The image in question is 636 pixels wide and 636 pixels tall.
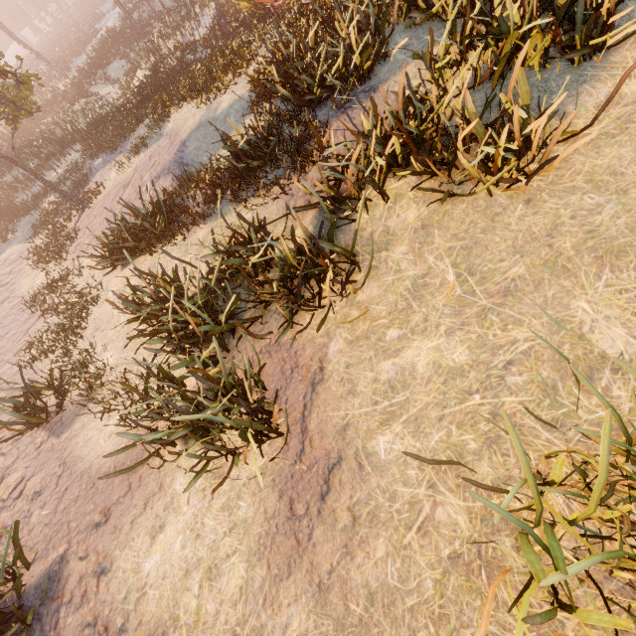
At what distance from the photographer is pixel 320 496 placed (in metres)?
3.57

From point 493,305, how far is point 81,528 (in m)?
6.47

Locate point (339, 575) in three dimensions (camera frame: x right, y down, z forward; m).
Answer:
(0.21, 2.52, 3.11)

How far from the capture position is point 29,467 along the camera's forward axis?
19.4 ft

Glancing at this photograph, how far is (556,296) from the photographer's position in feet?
11.0

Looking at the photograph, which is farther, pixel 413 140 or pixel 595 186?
pixel 413 140

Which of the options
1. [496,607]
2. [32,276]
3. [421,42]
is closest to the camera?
[496,607]

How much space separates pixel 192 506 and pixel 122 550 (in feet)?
3.69

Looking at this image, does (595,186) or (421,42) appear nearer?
(595,186)

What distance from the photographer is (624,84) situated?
3922 mm

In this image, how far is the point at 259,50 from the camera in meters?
10.5

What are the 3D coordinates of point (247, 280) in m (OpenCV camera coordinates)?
(-1.11, -0.59, 5.05)

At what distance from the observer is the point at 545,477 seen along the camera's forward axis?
2783 mm

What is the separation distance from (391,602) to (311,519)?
1.03 m

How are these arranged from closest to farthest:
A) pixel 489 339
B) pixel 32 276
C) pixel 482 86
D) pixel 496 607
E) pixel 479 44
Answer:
pixel 496 607 < pixel 489 339 < pixel 482 86 < pixel 479 44 < pixel 32 276

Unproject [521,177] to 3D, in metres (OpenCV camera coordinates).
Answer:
(2.44, -1.69, 3.81)

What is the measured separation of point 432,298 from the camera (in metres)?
4.04

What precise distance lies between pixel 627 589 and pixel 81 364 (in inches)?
352

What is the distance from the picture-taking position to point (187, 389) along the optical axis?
5.44m

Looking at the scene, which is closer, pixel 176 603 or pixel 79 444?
pixel 176 603

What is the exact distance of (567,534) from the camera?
101 inches

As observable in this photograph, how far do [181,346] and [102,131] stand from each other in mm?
17194

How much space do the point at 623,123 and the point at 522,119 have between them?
1.07 meters
